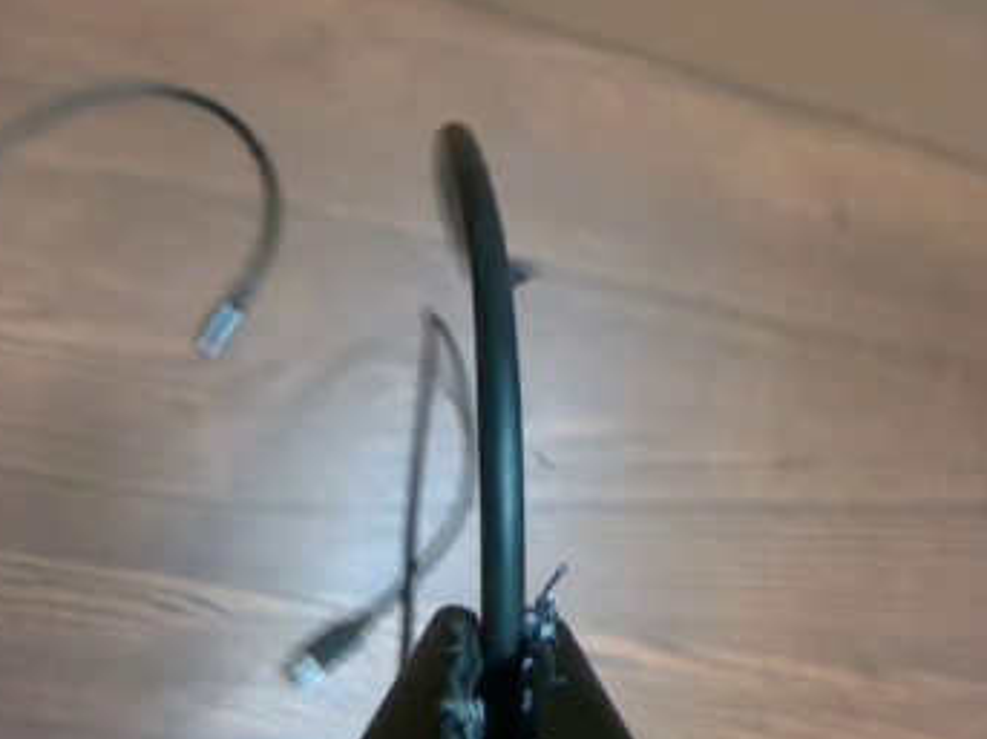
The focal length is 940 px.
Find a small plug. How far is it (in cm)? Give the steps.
Position in the image: (326, 651)
Opposite edges: (292, 680), (365, 615)
Size in pixels = √((365 − 292)² + (680 − 615)²) = 98 px
Real size ≈ 4.8 cm
Distance = focal length × real size ÷ size in pixels = 940 × 4.8 ÷ 98 = 46.0 cm
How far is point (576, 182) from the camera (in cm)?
60.2
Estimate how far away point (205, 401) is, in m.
0.49
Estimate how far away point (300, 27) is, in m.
0.57
